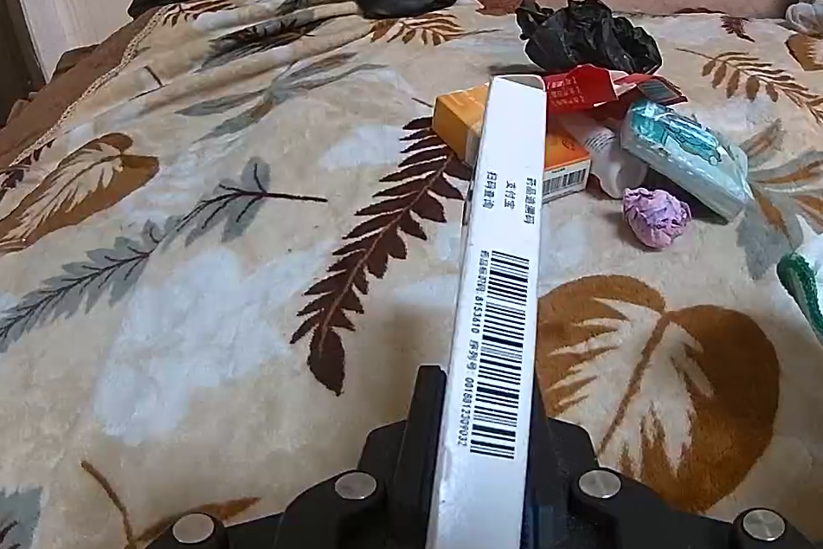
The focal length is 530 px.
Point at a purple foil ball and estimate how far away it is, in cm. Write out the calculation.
Position in the image: (655, 216)
Opposite edges: (622, 201), (683, 231)
Span in pixels = sqrt((683 - 622)^2 + (231 - 201)^2) = 68 px
Real span: about 3.3 cm
Distance from the camera = focal length * real span / span in pixels = 530 * 3.3 / 68 = 25.7 cm
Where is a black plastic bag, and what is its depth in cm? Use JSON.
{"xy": [583, 32], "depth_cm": 34.6}
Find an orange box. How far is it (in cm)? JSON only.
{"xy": [459, 113], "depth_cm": 31.0}
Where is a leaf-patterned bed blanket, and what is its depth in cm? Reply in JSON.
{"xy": [218, 286], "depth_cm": 22.5}
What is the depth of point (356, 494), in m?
0.074
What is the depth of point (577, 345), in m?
0.200
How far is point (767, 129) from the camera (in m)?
0.333
